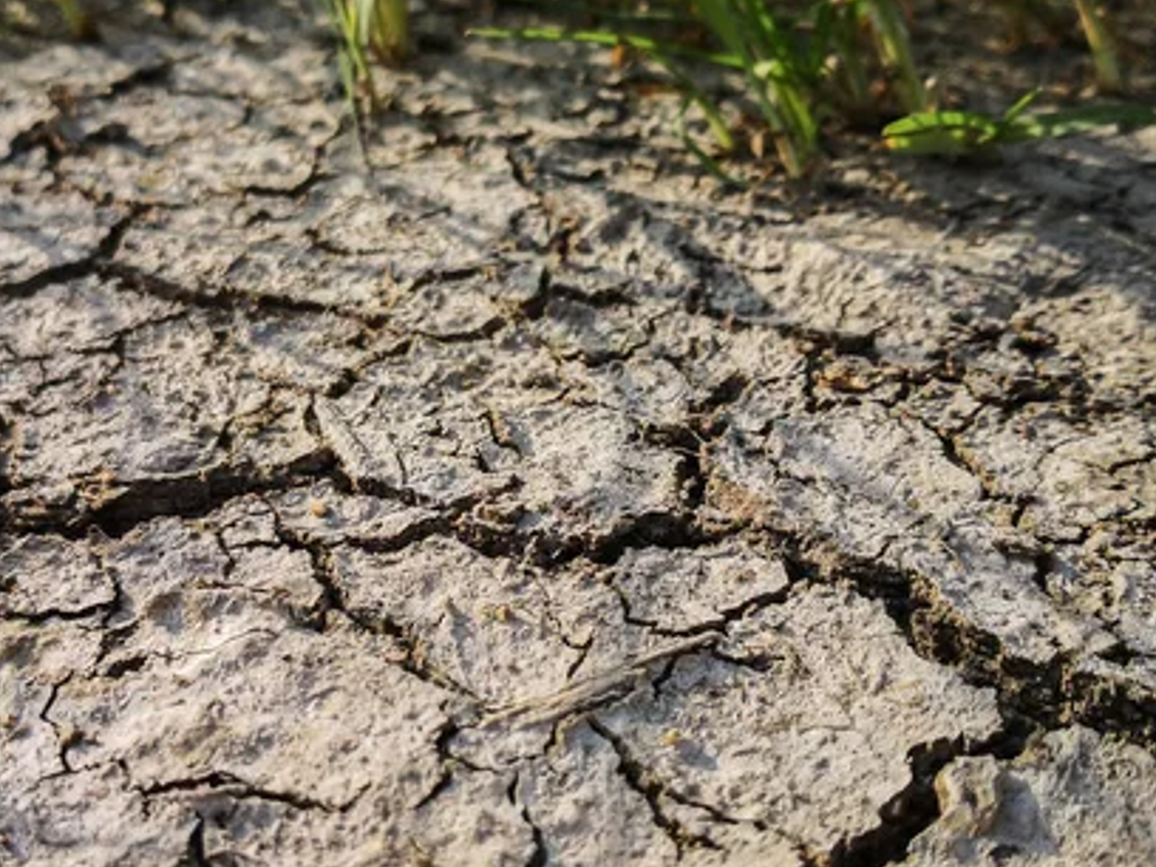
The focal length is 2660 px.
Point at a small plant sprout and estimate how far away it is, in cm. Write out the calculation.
Location: (1007, 126)
Endpoints: (885, 137), (1154, 111)
Span in the image = √((1154 − 885)² + (137 − 111)²) = 270 px
Physical span ≈ 7.0 cm
Distance = focal length × physical span / span in the image = 2660 × 7.0 / 270 = 69.0 cm
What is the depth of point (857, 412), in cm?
63.2
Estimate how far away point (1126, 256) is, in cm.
67.7
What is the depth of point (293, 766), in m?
0.555
